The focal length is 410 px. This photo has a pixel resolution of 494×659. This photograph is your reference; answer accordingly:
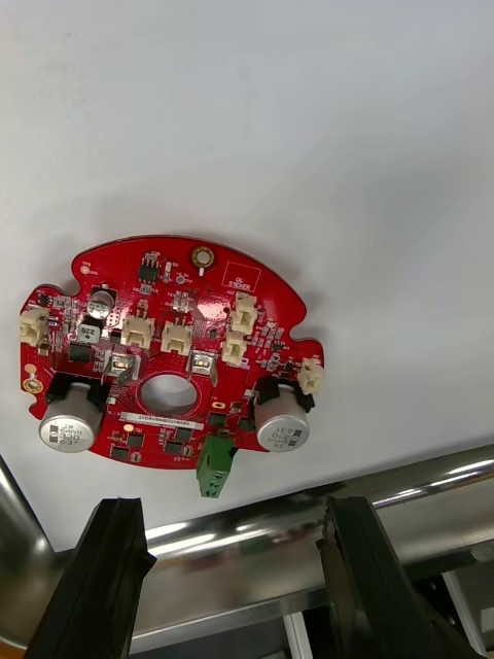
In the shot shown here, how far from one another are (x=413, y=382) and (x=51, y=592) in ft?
0.521

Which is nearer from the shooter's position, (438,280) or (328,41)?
(328,41)

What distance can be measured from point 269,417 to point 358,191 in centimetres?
7.1

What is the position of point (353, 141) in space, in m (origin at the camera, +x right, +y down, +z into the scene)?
(0.033, -0.050, 0.113)

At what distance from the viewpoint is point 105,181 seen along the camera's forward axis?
11.0cm

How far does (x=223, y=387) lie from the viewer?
130 mm

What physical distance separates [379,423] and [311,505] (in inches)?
1.69

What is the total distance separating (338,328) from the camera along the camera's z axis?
13.6 cm

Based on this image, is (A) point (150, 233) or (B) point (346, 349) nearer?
(A) point (150, 233)

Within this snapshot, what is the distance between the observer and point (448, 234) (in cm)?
12.7

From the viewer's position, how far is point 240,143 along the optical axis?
11.0 centimetres

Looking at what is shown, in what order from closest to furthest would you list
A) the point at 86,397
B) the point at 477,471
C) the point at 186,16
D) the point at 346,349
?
the point at 186,16
the point at 86,397
the point at 346,349
the point at 477,471

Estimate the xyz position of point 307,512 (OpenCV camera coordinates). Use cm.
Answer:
(2.8, 7.7, 16.0)

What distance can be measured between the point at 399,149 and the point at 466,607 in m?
0.524

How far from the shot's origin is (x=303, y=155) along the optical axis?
0.113 meters

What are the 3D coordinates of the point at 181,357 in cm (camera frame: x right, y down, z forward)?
(-1.7, 1.2, 12.2)

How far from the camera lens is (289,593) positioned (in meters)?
0.146

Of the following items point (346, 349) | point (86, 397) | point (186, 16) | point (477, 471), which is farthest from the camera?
point (477, 471)

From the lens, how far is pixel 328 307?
13.3 cm

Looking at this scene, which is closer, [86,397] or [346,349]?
[86,397]

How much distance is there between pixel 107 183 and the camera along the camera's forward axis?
0.111 meters

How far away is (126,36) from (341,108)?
58mm

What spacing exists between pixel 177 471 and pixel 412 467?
3.71 inches
